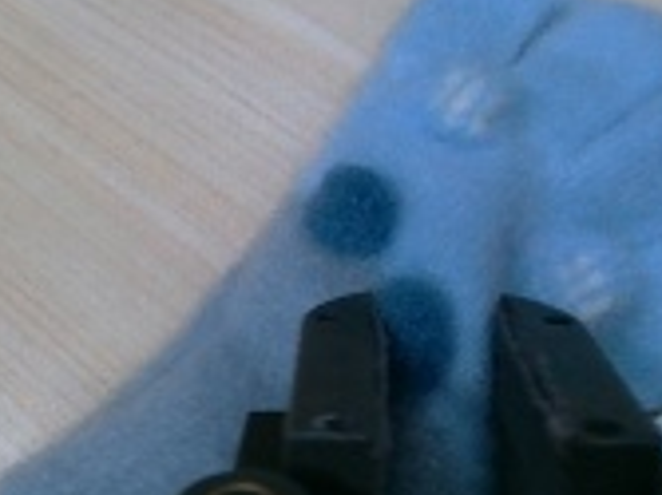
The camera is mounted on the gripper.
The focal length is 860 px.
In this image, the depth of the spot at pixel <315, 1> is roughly 160 millimetres.
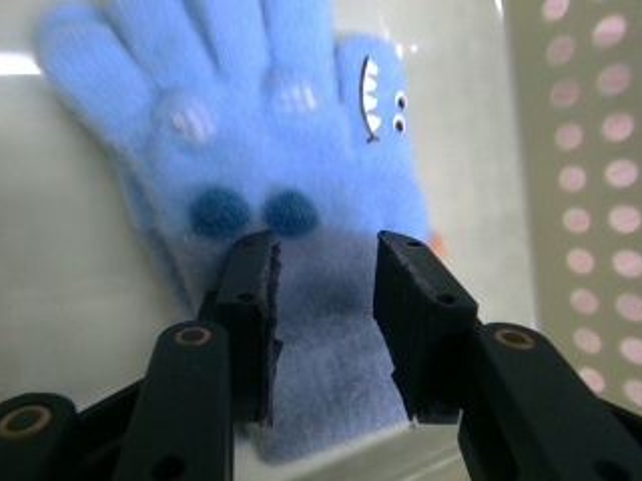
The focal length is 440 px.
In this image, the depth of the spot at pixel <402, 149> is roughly 128 millimetres.
